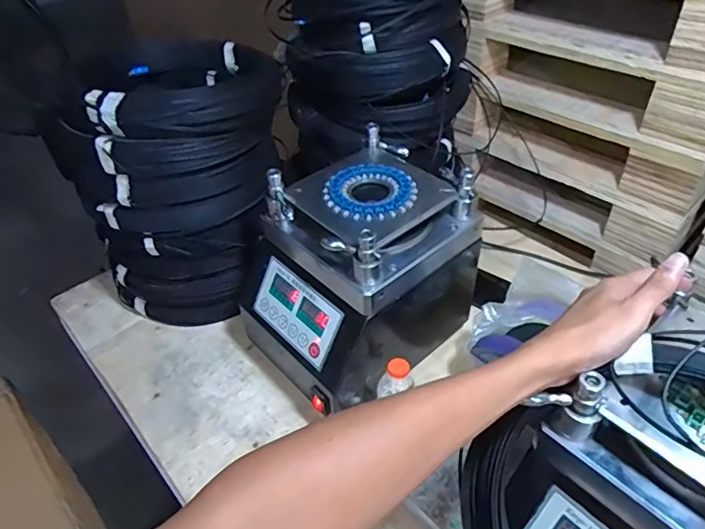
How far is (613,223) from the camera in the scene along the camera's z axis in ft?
3.243

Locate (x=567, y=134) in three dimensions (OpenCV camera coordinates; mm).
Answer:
(439, -265, 1032)

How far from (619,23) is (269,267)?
2.634 ft

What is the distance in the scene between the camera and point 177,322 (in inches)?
34.62

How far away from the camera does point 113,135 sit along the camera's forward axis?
0.667m

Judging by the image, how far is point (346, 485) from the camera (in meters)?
0.305

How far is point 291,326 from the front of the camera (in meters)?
0.690

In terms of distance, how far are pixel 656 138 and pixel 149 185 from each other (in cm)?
82.4

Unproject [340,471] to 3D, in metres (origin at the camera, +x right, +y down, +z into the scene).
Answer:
(-0.007, 0.125, 0.307)

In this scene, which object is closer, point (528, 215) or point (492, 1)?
point (492, 1)

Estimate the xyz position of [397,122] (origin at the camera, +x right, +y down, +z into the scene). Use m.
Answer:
(0.080, -0.252, 0.903)

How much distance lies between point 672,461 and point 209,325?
689 mm

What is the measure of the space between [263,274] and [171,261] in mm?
172

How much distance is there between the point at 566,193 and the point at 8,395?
119.8cm

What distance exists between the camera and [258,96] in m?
0.704

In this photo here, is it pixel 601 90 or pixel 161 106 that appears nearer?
pixel 161 106

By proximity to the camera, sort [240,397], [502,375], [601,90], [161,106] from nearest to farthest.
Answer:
[502,375]
[161,106]
[240,397]
[601,90]

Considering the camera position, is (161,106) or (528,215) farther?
(528,215)

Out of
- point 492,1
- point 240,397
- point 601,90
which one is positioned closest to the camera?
point 240,397

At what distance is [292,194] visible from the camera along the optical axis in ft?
2.202

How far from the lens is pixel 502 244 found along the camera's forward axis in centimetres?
98.3

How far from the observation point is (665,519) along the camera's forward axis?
0.382 metres

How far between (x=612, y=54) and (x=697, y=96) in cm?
14.4
